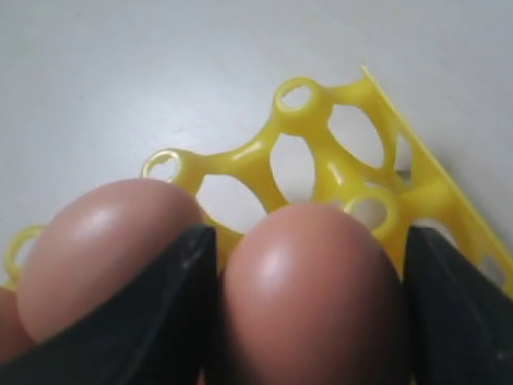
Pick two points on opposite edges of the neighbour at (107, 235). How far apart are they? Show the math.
Physical size ~ 4.9 cm
Edge pixels: (18, 310), (169, 184)
Size in the image = sqrt((169 - 18)**2 + (310 - 184)**2) = 197 px
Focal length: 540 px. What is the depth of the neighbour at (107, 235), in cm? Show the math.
Distance = focal length * physical size / size in the image = 540 * 4.9 / 197 = 13.4 cm
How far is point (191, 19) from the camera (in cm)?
27.3
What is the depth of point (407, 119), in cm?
21.3
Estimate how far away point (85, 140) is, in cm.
25.0
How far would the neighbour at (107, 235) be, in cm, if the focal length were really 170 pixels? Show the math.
Distance = focal length * physical size / size in the image = 170 * 4.9 / 197 = 4.2 cm
